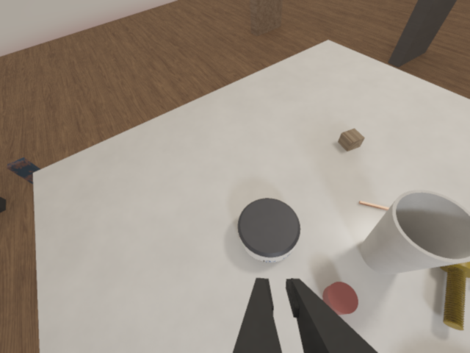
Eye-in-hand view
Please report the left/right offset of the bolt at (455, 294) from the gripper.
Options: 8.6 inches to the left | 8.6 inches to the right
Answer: 8.6 inches to the right
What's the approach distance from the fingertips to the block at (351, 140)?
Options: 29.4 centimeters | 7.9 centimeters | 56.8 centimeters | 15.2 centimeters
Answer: 29.4 centimeters
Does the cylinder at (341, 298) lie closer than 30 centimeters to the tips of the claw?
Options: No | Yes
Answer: Yes
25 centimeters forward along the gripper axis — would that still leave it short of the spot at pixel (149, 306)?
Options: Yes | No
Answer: No
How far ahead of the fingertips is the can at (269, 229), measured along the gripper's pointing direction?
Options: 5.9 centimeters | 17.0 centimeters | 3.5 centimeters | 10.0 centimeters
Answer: 17.0 centimeters
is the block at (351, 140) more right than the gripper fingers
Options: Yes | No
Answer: Yes
